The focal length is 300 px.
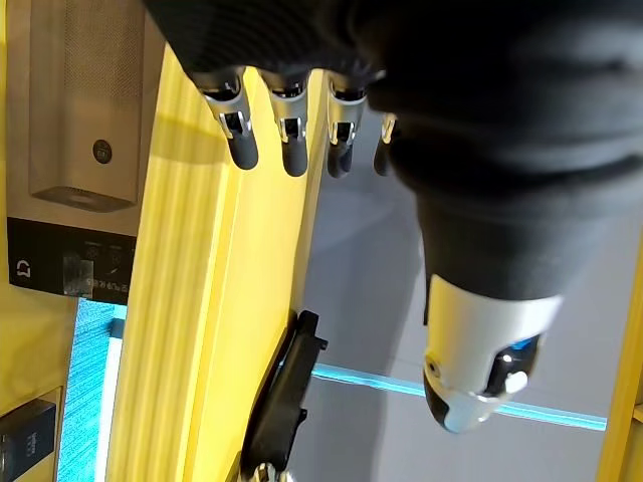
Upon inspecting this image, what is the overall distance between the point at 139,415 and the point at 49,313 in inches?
20.78

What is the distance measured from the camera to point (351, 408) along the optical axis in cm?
78.5

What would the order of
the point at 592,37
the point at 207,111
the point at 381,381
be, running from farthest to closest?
the point at 381,381
the point at 207,111
the point at 592,37

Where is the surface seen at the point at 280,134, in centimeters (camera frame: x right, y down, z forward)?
(-2.5, -5.8, 15.1)

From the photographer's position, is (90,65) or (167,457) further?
(90,65)

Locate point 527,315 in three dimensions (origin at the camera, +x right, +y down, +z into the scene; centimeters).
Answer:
(4.4, 1.5, 6.8)

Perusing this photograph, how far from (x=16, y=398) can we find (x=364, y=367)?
68.5 cm

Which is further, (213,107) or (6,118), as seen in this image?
(6,118)

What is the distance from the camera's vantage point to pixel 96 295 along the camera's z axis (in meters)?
0.444

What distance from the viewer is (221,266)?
19.9 cm

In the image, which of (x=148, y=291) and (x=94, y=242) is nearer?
(x=148, y=291)

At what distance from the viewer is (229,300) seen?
21.7cm

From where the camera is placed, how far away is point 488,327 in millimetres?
72

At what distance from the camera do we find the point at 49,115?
43.1 centimetres

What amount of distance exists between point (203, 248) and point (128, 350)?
8.2 centimetres

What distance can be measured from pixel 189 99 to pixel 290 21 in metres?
0.142

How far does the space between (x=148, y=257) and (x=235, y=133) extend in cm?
10.2

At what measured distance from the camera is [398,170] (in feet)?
0.222

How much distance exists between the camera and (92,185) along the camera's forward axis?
1.437 ft

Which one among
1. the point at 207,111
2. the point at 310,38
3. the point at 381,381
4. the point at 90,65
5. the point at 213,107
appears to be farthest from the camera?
the point at 381,381

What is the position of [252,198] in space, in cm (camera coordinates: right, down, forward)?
(-5.8, -3.8, 22.6)

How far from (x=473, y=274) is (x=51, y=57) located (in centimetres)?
62.1

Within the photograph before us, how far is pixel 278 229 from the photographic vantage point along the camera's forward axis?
12.69 inches
